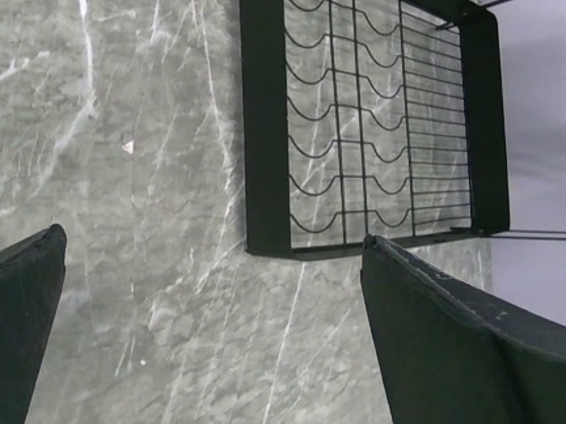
> How much distance lies between pixel x=421, y=29 and pixel x=409, y=215, point to point (inches)?
9.2 in
> Pixel x=409, y=215 — depth (inches)?
Around 23.9 in.
> If you stretched a string from pixel x=354, y=66 straight to pixel x=281, y=111, how long would it be (inches)?
roughly 7.3 in
> Could you work out the distance between pixel x=239, y=314 and pixel x=3, y=148 (inches)?
Best guess: 9.2 in.
> Depth of pixel x=421, y=29 from the viewer (inches)?
Depth: 25.1 in.
